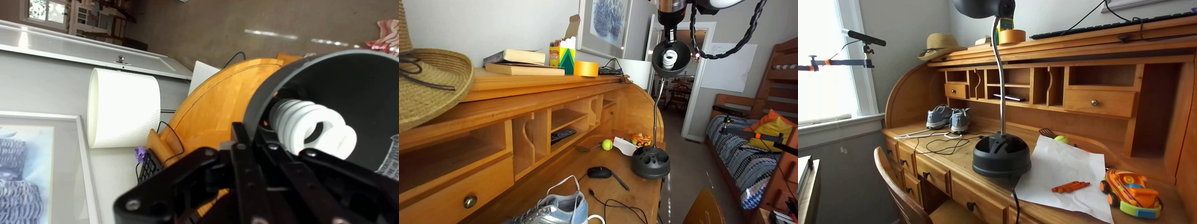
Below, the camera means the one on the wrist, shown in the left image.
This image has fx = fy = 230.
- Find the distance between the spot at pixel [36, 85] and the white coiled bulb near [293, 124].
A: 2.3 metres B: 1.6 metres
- B
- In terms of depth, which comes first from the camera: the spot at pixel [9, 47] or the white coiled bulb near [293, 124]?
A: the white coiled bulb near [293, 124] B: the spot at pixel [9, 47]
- A
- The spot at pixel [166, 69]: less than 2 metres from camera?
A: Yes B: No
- B
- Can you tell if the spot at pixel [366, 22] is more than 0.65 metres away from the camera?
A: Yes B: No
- A
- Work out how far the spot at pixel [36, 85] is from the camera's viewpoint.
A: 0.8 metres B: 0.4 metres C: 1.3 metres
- C
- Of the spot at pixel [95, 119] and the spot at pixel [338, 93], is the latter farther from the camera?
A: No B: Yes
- A
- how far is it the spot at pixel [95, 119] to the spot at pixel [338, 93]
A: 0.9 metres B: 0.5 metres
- A
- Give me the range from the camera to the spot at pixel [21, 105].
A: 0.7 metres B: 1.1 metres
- B
